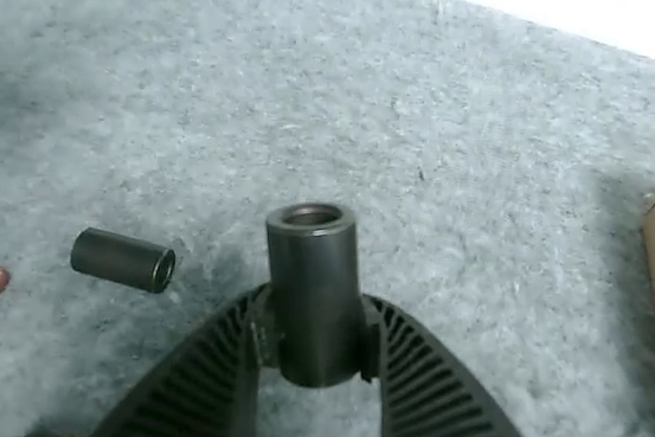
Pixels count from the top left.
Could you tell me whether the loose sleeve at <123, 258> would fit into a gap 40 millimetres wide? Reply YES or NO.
YES
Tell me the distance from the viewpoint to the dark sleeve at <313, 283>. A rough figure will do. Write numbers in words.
One hundred eight millimetres
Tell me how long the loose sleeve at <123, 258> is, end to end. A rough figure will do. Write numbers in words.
Thirty-seven millimetres
